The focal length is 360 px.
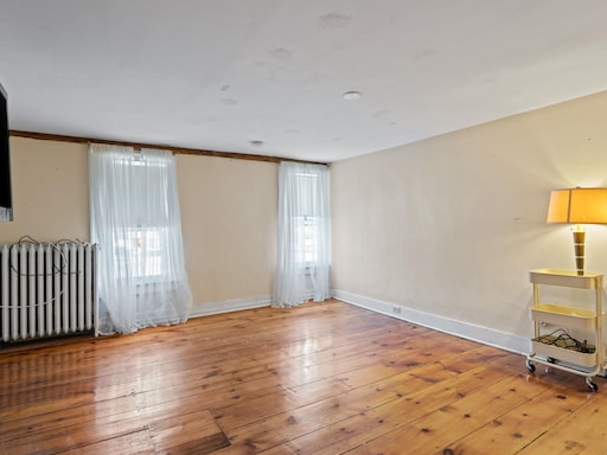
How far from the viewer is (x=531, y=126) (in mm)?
3196

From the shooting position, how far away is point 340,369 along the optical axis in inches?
124

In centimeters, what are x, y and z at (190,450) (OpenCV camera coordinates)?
(-63, 125, 211)

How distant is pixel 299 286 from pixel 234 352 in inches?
85.6

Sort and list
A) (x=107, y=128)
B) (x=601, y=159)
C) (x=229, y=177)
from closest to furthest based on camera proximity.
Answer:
(x=601, y=159) → (x=107, y=128) → (x=229, y=177)

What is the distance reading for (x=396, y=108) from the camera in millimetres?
3169

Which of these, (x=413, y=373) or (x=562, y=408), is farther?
(x=413, y=373)

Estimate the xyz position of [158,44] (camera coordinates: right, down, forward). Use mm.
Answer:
(-816, -1037, 2109)

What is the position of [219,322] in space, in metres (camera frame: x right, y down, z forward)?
(-1.05, 1.22, 4.77)

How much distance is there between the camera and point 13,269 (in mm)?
3984

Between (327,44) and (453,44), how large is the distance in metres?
0.72

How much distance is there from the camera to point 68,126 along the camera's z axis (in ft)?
12.9

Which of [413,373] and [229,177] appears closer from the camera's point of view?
[413,373]

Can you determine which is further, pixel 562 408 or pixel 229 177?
pixel 229 177

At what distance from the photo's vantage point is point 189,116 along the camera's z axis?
11.6ft

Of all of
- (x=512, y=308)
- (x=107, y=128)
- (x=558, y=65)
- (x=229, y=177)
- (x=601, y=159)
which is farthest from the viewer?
(x=229, y=177)

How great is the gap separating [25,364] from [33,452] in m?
1.72

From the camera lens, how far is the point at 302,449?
2.06 metres

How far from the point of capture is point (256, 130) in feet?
13.2

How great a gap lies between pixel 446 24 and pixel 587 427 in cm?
250

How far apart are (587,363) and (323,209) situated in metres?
4.08

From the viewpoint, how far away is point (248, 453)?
2.06m

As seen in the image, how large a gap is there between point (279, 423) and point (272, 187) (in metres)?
3.85
